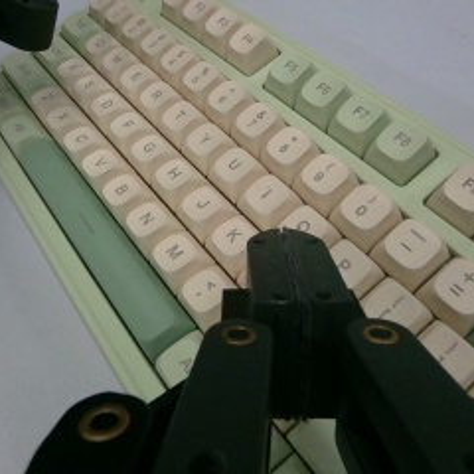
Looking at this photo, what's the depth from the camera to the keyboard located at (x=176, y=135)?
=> 18.0cm
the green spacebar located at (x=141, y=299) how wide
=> 1.7cm
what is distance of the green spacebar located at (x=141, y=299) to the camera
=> 14.3cm
